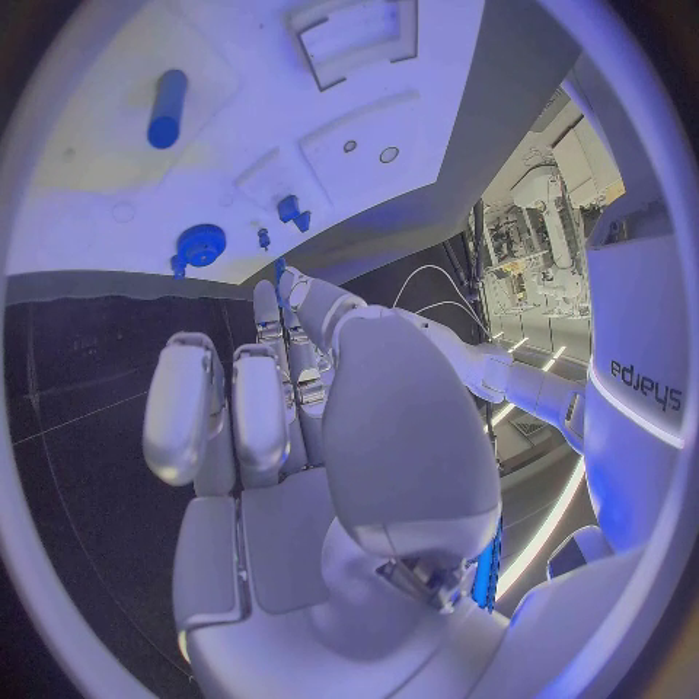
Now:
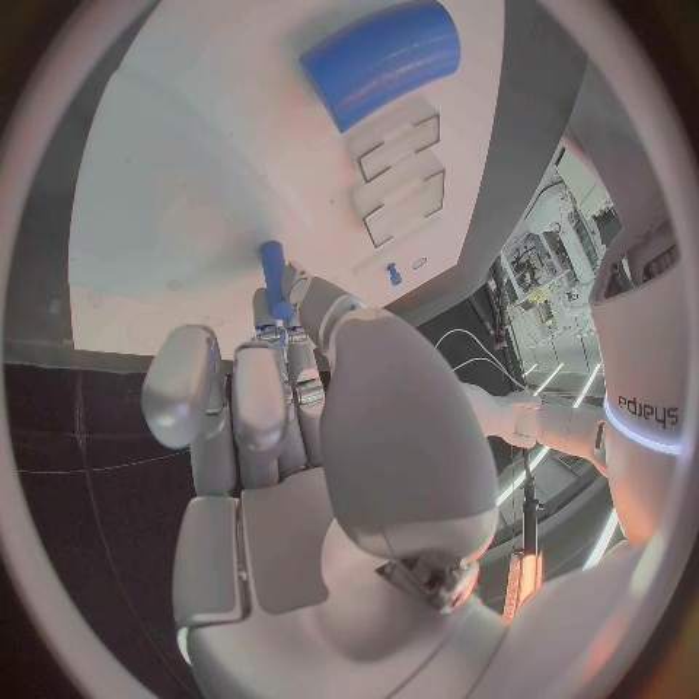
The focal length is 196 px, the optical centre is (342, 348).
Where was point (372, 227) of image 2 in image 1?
[314, 52]
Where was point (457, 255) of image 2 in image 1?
[437, 172]
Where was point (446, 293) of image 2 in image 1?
[420, 224]
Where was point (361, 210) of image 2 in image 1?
[299, 26]
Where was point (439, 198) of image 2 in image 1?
[413, 39]
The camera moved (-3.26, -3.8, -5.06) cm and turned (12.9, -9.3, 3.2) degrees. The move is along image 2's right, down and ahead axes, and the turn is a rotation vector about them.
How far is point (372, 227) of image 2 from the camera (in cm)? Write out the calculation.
Same point in image 1: (314, 52)
Lens distortion: too large to triangulate
Depth by eye ≈ 13.8 cm
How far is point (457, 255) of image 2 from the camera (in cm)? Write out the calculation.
Same point in image 1: (437, 172)
Lens distortion: too large to triangulate
Depth by eye ≈ 29.1 cm
